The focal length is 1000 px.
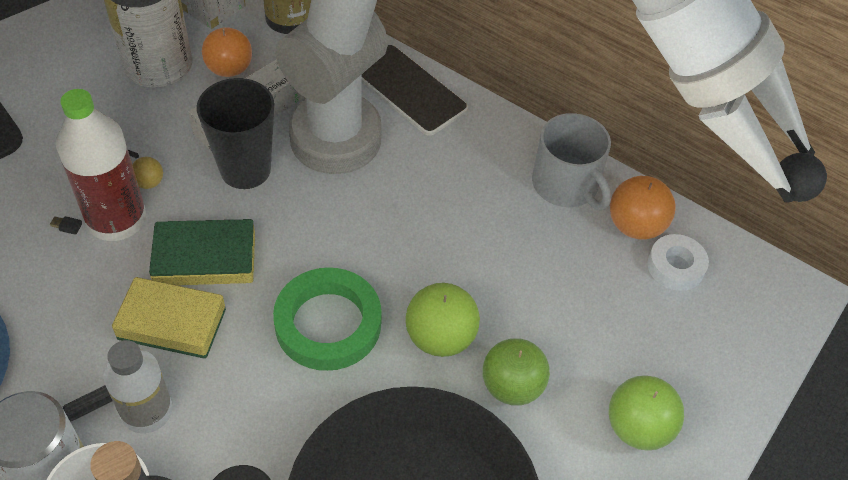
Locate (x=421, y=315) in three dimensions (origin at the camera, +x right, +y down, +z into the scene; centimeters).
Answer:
(-0.3, 7.7, 102.2)

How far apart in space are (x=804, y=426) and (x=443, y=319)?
1.146 metres

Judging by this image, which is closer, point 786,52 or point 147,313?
point 147,313

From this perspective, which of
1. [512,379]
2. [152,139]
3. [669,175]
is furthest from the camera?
[669,175]

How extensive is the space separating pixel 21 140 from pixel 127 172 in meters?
0.221

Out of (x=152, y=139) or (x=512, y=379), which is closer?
(x=512, y=379)

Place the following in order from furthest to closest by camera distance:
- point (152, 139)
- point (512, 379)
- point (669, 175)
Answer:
point (669, 175) > point (152, 139) > point (512, 379)

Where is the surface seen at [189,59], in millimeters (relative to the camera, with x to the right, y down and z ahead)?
(-301, -232, 1282)

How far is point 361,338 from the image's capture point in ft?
3.441

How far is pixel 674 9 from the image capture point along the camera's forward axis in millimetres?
705

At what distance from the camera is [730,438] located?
1027 millimetres

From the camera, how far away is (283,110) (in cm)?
126.2

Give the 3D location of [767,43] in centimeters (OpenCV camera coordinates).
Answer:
(24.8, -14.2, 72.2)

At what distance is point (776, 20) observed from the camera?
122.7 centimetres

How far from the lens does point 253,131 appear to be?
109.7 cm

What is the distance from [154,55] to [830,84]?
83.7 cm

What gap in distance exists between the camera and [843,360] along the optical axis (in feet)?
6.466

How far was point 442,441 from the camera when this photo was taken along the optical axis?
100.6 cm

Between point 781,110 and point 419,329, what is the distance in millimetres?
417

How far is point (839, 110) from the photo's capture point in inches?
49.52

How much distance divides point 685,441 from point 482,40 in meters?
0.780

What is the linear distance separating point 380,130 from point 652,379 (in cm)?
44.7
